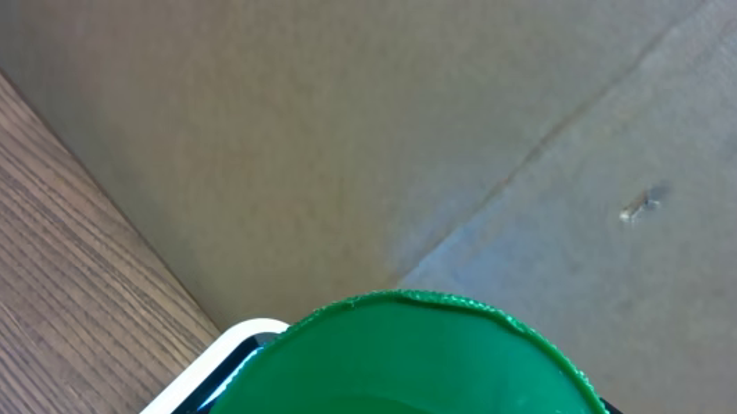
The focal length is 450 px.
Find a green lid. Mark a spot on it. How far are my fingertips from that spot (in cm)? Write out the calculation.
Where the fingertips would meet: at (414, 413), depth ≈ 9.5 cm
Green lid: at (411, 400), depth ≈ 6.4 cm
Ahead = object depth - fingertip depth = 6.4 - 9.5 = -3.1 cm
Right of the fingertips ≈ 0.0 cm
Down from the fingertips ≈ -1.3 cm
Straight-line distance = √(ahead² + right² + down²) = √((-3.1)² + 0.0² + (-1.3)²) = 3.4 cm
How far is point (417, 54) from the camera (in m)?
0.200
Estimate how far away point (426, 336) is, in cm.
6.7
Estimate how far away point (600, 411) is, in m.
0.065
